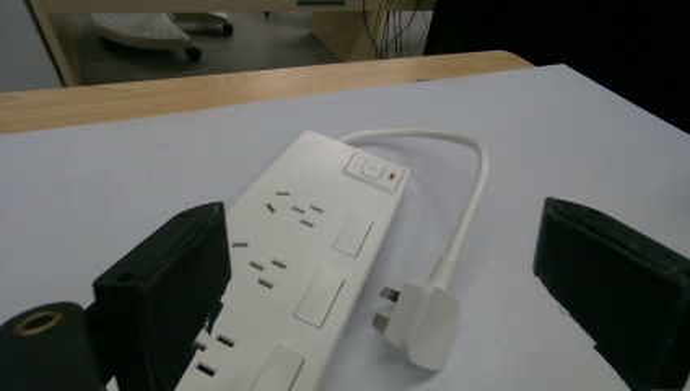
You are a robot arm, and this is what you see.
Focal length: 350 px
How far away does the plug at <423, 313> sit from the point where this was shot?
It's about 0.158 m away.

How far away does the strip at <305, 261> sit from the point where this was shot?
It's about 0.183 m away.

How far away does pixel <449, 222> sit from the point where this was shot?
It's about 0.257 m away.

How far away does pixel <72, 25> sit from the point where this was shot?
It's about 1.544 m away.

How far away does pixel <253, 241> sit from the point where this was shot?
It's about 0.186 m away.

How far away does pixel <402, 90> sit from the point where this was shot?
It's about 0.389 m away.

